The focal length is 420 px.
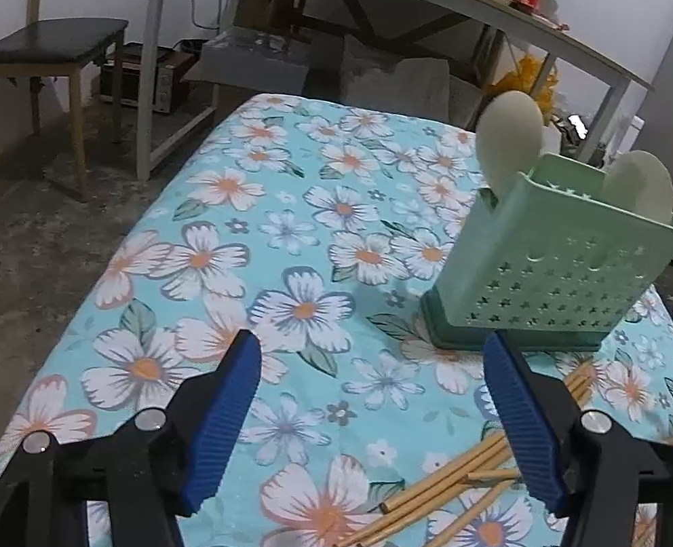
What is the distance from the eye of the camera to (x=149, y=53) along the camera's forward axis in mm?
855

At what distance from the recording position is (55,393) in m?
0.19

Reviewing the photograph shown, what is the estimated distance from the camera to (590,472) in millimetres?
61

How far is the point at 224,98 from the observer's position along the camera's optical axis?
1.04m

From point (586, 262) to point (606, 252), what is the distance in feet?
0.06

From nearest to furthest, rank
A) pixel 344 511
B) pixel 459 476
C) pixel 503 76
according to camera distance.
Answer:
pixel 344 511 < pixel 459 476 < pixel 503 76

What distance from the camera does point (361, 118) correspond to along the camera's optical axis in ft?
1.71

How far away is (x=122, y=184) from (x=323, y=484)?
44.18 inches

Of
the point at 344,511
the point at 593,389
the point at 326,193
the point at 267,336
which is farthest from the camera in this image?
the point at 326,193

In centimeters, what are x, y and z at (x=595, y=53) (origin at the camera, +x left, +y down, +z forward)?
(-52.0, -43.5, 63.5)

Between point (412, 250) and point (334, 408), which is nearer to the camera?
point (334, 408)

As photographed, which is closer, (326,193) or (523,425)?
(523,425)

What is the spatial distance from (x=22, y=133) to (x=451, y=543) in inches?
60.95

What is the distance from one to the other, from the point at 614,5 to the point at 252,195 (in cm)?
225.8

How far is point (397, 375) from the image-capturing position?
10.25 inches

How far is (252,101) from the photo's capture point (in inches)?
20.19

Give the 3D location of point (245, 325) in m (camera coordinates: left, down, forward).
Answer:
(0.058, 0.033, 0.260)

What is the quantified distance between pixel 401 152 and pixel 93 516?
476 millimetres

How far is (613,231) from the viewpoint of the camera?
0.750ft

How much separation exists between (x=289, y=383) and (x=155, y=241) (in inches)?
5.69

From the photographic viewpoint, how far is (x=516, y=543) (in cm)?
18.6

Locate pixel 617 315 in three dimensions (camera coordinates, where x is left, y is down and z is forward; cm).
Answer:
(-24.1, 4.2, 30.1)
